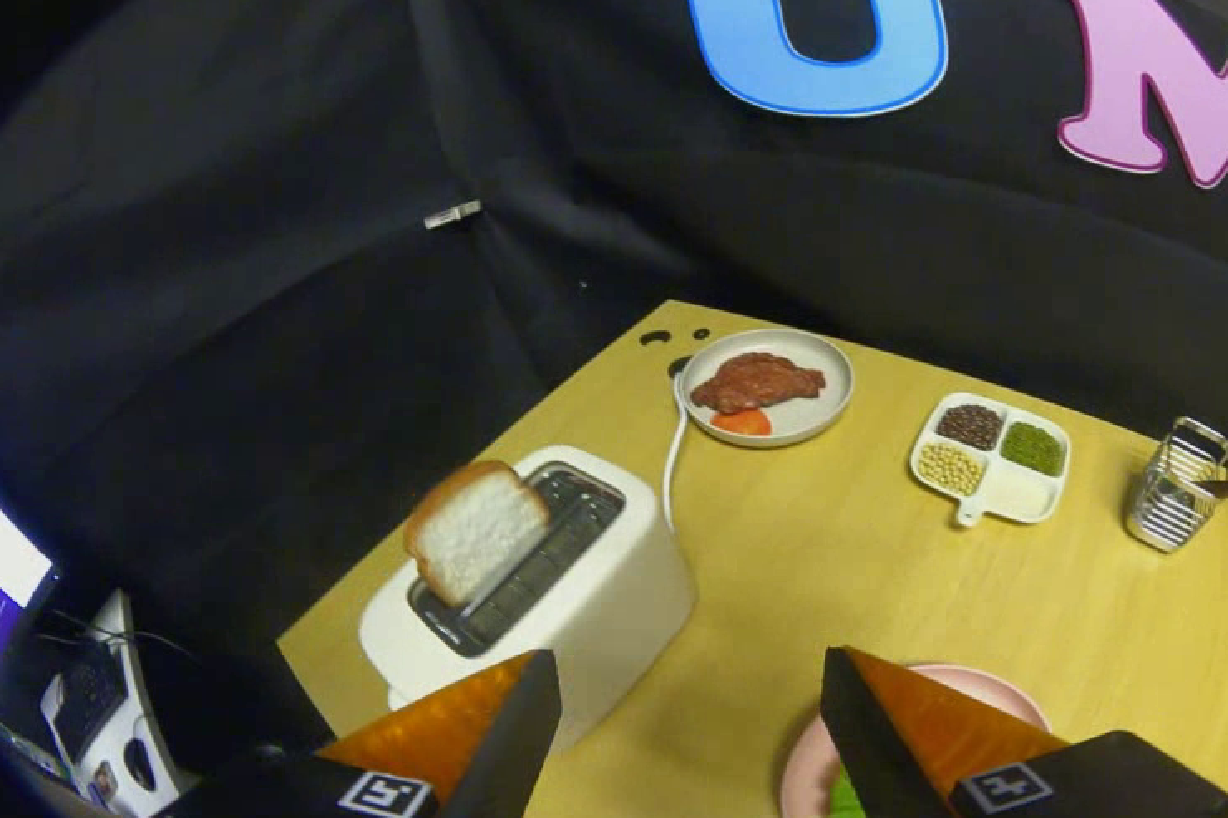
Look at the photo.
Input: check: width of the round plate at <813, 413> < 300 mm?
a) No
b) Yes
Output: b
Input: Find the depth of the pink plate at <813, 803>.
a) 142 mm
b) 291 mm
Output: b
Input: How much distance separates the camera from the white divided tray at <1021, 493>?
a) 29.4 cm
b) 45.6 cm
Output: b
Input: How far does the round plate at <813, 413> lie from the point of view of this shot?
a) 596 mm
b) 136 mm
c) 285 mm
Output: a
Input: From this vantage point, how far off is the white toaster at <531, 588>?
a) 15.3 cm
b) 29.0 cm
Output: b
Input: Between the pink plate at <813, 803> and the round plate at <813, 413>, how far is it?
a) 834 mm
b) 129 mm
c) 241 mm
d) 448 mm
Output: d
